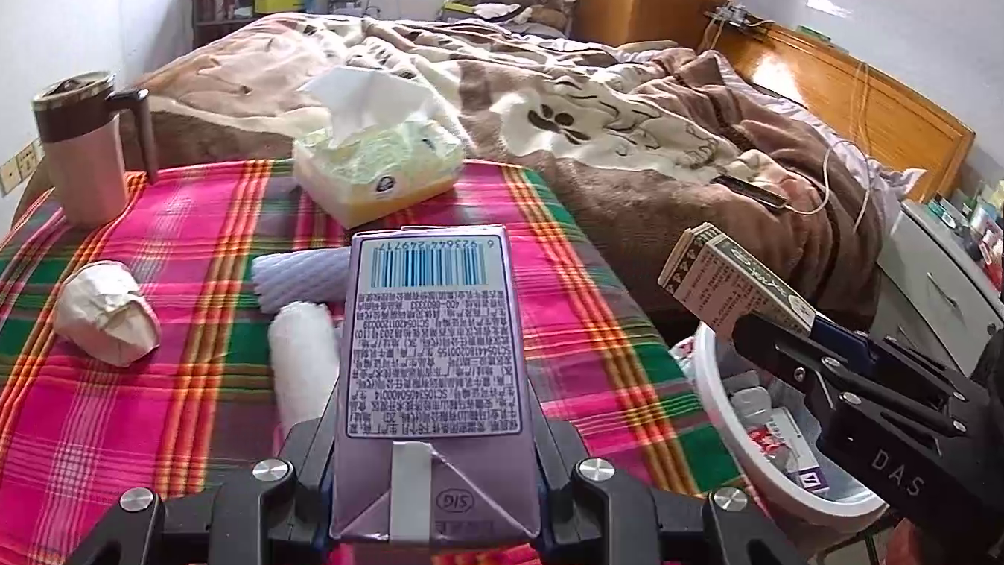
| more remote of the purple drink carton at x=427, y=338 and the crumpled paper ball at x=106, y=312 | The crumpled paper ball. |
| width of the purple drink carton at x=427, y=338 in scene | 3.9 centimeters. |
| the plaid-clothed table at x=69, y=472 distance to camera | 17.2 centimeters. |
